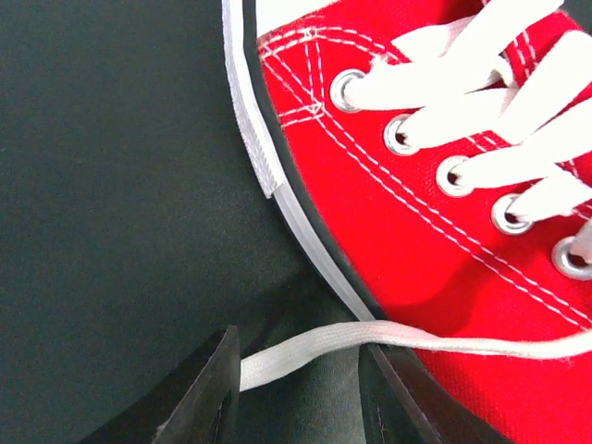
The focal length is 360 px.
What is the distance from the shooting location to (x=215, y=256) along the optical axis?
115 millimetres

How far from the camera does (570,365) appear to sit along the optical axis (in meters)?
0.079

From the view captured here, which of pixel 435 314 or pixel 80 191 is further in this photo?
pixel 80 191

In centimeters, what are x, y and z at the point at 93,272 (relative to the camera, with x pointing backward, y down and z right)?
(-11.2, 1.5, -6.3)

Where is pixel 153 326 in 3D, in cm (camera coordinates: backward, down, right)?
(-11.1, 3.1, -4.5)

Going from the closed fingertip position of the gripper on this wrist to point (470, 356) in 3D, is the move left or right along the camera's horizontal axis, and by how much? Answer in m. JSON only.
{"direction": "right", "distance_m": 0.039}

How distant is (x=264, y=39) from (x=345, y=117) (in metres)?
0.028

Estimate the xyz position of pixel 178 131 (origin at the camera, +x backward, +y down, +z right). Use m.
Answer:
(-0.119, -0.031, -0.039)

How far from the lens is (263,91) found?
0.091 meters

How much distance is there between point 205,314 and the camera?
0.371 feet

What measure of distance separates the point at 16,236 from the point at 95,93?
5.2 cm

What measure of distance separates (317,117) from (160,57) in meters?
0.069

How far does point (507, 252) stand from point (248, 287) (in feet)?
0.239

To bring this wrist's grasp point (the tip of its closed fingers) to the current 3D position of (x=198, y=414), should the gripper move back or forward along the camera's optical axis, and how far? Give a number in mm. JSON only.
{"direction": "back", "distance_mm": 36}

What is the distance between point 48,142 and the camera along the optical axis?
0.379 feet

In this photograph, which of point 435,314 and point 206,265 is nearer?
point 435,314

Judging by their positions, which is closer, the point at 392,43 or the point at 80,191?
the point at 392,43

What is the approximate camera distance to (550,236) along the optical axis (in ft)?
0.261

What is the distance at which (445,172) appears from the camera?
0.084 meters

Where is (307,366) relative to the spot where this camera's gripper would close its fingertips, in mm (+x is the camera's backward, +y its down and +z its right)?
(-17, 11, 3)

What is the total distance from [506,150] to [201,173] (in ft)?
0.285

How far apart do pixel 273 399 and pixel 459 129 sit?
9.2cm

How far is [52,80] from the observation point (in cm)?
11.8

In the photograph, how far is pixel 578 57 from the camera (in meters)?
0.075

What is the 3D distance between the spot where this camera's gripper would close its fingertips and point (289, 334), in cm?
1.9
